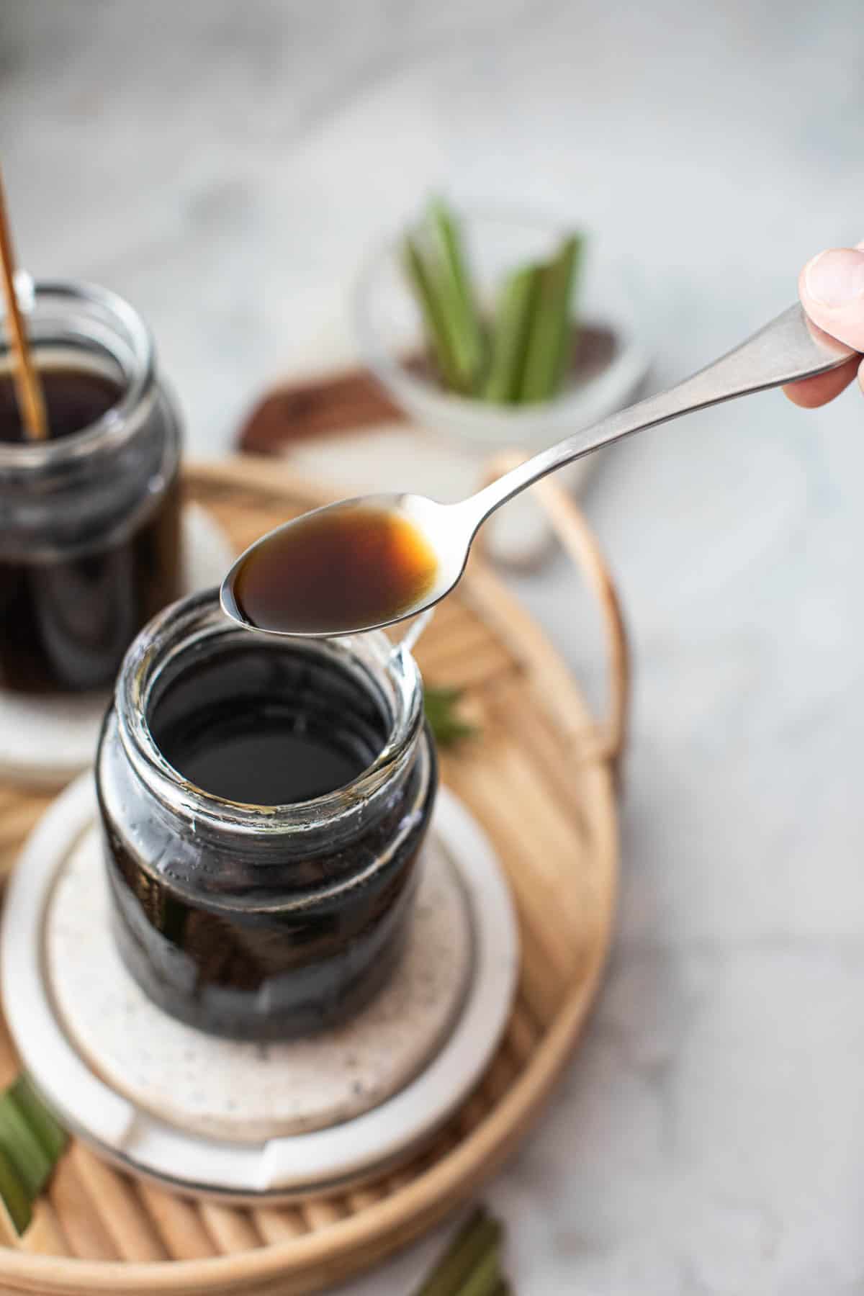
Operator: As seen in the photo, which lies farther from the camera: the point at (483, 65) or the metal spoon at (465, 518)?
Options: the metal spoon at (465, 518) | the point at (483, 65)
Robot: the point at (483, 65)
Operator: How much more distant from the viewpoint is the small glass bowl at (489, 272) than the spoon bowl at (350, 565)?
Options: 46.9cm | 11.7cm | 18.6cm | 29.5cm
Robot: 29.5cm
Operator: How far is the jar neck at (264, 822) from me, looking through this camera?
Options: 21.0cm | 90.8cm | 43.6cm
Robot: 43.6cm
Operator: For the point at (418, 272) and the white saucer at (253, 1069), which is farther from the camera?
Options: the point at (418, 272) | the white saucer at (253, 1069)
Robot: the point at (418, 272)
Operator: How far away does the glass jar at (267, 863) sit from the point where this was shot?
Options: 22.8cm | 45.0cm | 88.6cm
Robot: 45.0cm
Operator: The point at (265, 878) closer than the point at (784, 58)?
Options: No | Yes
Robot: Yes
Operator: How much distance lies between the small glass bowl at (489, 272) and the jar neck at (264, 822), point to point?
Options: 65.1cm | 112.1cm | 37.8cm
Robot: 37.8cm
